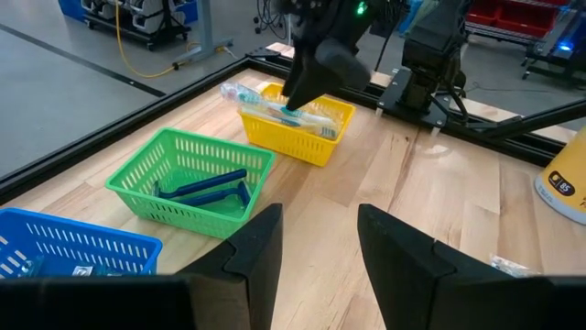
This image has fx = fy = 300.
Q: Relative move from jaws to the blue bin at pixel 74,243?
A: That's 0.21m left, 0.10m down and 0.13m forward.
